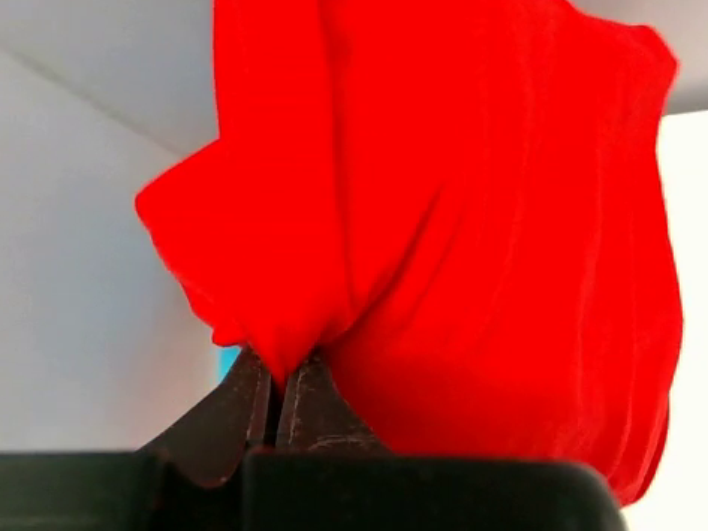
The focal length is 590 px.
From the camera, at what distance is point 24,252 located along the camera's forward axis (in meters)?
0.286

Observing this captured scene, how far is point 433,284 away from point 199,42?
0.205 m

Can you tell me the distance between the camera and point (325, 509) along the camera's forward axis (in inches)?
1.27

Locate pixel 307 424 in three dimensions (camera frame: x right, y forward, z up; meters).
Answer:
(-0.007, 0.090, -0.025)

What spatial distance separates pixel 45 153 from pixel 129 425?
166 mm

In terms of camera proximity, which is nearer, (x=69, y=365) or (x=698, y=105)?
(x=69, y=365)

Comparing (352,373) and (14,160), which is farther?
(14,160)

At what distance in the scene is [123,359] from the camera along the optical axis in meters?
0.348

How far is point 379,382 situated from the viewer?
139 mm

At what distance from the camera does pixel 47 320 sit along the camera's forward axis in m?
0.296

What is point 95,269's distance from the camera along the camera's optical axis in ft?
1.085

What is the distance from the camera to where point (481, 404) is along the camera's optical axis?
0.151m

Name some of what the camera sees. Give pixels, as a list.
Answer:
- bright red cloth t-shirt [470,207]

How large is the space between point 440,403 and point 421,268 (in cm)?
3.4

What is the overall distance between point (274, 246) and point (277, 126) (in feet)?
0.091

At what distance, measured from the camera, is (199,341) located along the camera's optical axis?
0.420 m

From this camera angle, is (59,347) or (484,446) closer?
(484,446)

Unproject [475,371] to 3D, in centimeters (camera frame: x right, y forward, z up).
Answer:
(3.1, 15.1, -2.7)
